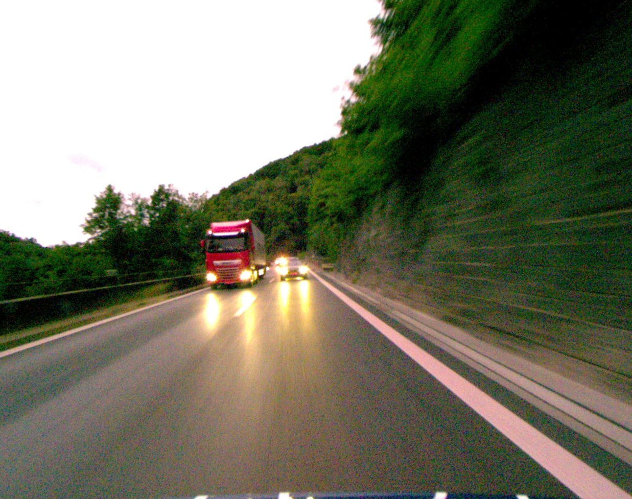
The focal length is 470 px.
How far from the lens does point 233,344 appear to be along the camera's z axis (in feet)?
29.6

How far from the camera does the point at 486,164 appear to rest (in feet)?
29.9

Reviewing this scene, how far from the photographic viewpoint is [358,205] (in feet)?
92.0

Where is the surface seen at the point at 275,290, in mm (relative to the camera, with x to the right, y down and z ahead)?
(-2125, 2089, 23134)

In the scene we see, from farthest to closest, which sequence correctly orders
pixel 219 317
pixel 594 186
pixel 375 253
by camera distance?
pixel 375 253 > pixel 219 317 > pixel 594 186

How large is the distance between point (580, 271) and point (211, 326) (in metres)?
8.48

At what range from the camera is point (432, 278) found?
10999 millimetres

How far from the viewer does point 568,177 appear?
6219 mm

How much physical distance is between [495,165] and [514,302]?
9.55 feet

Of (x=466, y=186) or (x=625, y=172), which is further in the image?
(x=466, y=186)

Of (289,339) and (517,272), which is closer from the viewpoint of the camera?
(517,272)

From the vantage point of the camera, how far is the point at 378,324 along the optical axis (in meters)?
10.7

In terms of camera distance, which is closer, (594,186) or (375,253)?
(594,186)

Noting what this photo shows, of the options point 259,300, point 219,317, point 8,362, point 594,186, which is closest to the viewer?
point 594,186

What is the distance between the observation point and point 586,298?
210 inches

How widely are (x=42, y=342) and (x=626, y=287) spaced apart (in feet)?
34.2

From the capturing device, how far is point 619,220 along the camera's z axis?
16.6 feet

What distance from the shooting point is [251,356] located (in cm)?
792

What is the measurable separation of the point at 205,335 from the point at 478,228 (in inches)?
243

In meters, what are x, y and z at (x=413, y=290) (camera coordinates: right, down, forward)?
(2.51, 1.10, 12.48)

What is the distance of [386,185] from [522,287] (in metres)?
14.4

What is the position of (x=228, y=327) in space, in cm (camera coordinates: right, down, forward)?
(-222, 194, 1134)

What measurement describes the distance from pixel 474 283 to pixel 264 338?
4.17m
